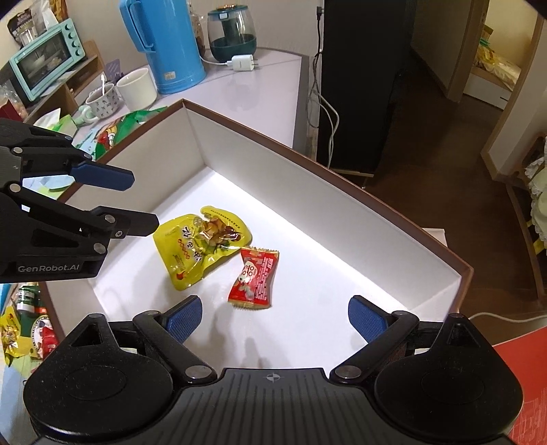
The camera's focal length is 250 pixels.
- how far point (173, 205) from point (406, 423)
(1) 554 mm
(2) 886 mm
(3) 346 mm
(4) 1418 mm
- 3
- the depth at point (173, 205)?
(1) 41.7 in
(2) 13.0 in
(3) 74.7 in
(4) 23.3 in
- 2
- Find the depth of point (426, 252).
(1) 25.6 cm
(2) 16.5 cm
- 2
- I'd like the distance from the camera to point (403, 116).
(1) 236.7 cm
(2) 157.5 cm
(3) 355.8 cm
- 2
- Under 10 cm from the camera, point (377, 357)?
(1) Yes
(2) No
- 1
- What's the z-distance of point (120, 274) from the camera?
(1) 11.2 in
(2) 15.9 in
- 1
